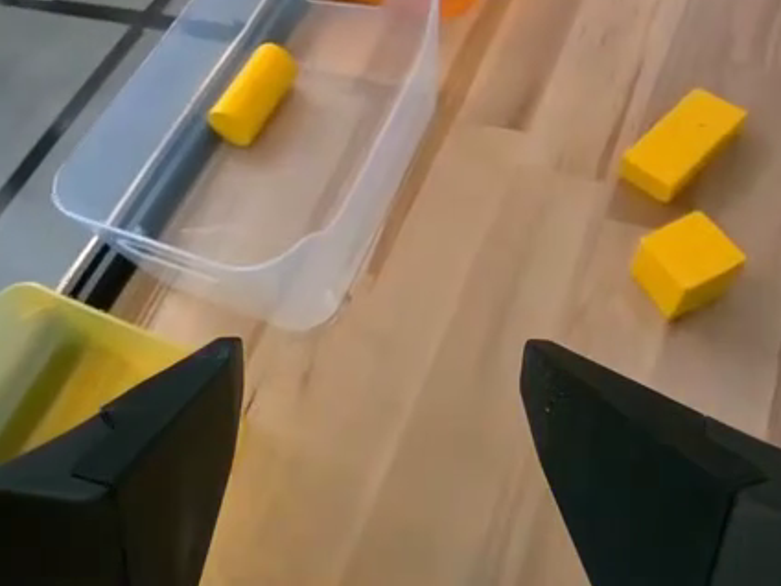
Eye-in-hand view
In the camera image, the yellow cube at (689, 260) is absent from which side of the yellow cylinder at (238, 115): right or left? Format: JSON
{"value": "left"}
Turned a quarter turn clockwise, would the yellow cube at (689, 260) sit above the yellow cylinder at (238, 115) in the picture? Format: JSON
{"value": "no"}
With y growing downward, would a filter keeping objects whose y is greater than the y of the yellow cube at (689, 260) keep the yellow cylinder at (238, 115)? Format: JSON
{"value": "no"}
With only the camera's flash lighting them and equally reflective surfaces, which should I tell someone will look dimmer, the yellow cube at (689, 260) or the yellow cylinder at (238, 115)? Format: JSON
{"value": "the yellow cylinder"}
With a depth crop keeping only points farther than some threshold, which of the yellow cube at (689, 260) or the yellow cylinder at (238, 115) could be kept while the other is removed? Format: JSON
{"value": "the yellow cylinder"}
